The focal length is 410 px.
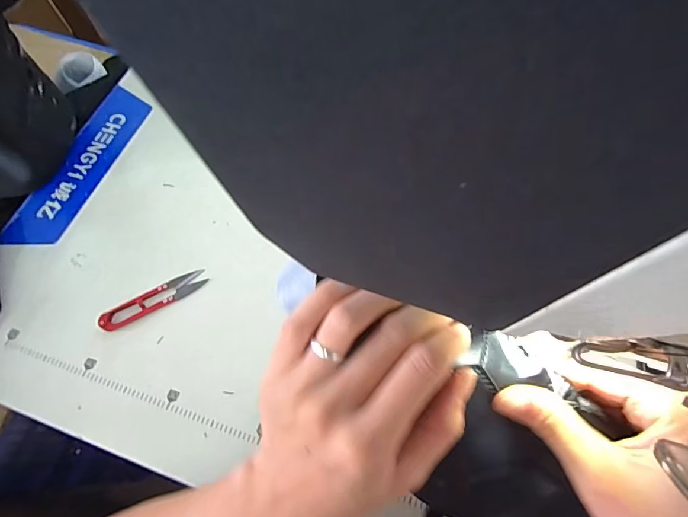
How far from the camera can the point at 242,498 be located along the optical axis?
23.0 cm

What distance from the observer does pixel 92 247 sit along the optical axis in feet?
1.653

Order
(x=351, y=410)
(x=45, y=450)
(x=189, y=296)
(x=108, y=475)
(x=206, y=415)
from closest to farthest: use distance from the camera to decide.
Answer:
1. (x=351, y=410)
2. (x=206, y=415)
3. (x=189, y=296)
4. (x=45, y=450)
5. (x=108, y=475)

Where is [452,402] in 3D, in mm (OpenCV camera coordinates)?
(53, 71, 205)

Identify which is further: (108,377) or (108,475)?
(108,475)

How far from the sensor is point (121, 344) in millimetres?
447

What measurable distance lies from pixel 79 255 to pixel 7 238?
0.091 metres

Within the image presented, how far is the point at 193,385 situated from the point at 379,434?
314 mm

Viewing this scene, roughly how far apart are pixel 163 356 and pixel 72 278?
6.09 inches

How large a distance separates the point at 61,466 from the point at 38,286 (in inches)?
18.47

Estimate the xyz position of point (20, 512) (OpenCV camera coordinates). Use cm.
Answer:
(-53.2, 41.7, 68.2)

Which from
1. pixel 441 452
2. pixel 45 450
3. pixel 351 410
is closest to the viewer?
pixel 351 410

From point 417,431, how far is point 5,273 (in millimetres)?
518

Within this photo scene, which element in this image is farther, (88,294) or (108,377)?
(88,294)

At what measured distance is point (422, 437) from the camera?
0.202 m

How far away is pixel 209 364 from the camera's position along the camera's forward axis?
0.446 metres

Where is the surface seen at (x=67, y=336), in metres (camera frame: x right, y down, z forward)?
(-0.301, 0.085, 0.451)

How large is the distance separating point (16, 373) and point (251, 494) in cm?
35.8

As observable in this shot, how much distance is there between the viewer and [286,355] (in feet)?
0.655

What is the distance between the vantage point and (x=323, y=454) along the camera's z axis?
184 mm

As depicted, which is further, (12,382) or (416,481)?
(12,382)

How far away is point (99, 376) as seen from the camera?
1.412 ft

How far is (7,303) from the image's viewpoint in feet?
1.543
